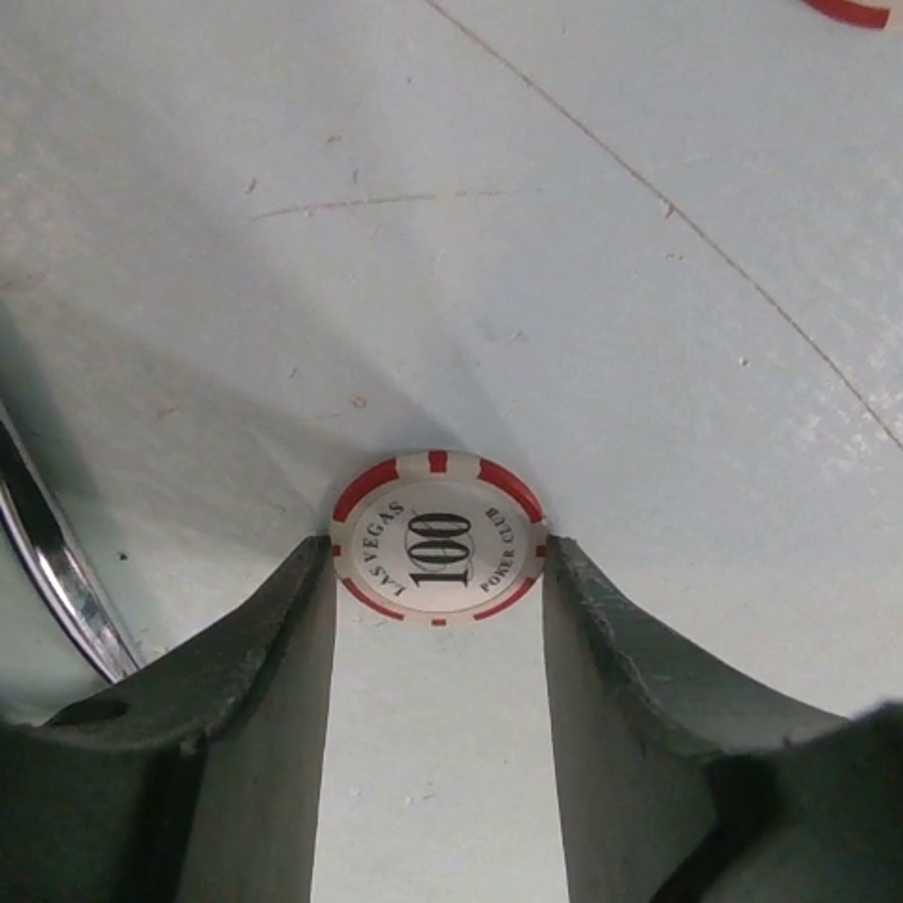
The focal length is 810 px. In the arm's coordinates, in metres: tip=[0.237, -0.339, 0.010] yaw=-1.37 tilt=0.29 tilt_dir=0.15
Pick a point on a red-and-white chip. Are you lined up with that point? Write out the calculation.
Red-and-white chip: at (437, 525)
Spot straight below the gripper: (443, 549)
Error right in the picture ≈ -0.001 m
Error up in the picture ≈ 0.005 m
Picture right, in the arm's axes = (cos(yaw), sin(yaw)) = (cos(-1.37), sin(-1.37)) = (0.199, -0.980)
Picture up, in the arm's axes = (-sin(yaw), cos(yaw)) = (0.980, 0.199)
Move = error right * picture right + error up * picture up = -0.001 * (0.199, -0.980) + 0.005 * (0.980, 0.199) = (0.005, 0.002) m
Goal = tip + move = (0.237, -0.339) + (0.005, 0.002) = (0.242, -0.337) m
Length of the move = sqrt(0.005^2 + 0.002^2) = 0.005 m
Lined up (within 0.02 m)? 0.005 < 0.02, so yes
